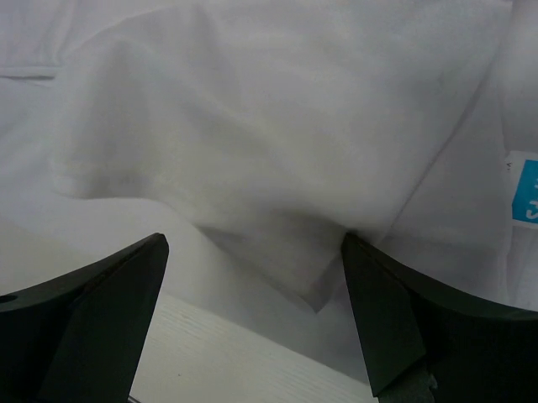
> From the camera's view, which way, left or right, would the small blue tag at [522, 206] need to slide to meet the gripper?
left
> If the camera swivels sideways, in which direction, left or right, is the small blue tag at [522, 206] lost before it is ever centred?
left
